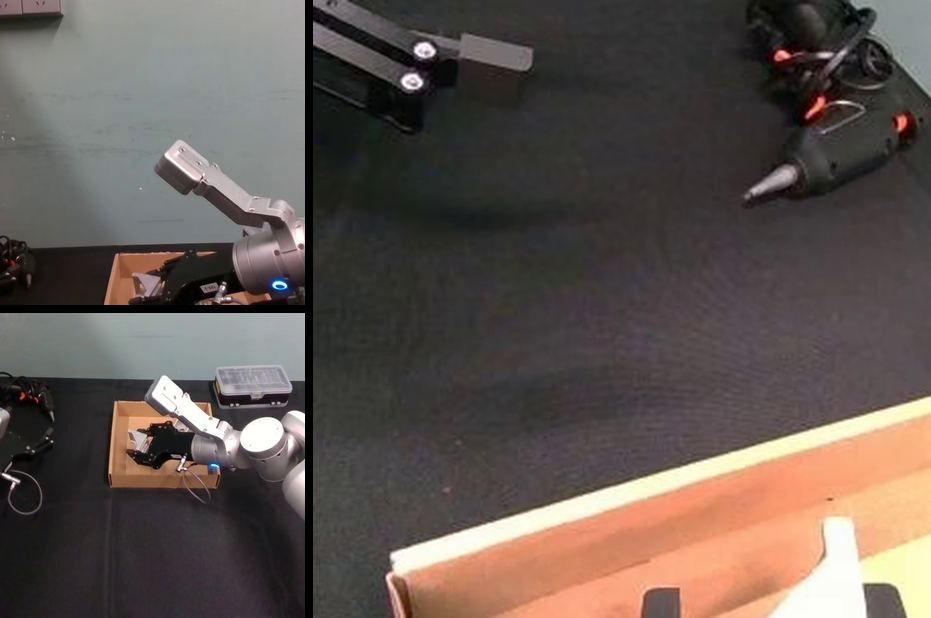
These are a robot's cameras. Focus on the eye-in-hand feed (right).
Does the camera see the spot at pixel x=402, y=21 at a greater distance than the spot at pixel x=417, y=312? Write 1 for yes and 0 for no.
1
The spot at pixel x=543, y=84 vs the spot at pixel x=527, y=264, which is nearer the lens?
spot at pixel x=527, y=264
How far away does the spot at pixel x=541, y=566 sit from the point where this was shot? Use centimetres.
19.8
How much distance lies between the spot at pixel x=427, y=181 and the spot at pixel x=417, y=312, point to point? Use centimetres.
6.6
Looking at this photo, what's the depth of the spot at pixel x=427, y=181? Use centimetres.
31.5
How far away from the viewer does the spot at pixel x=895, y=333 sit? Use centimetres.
30.5
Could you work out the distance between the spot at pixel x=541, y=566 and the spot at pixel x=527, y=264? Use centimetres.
12.6
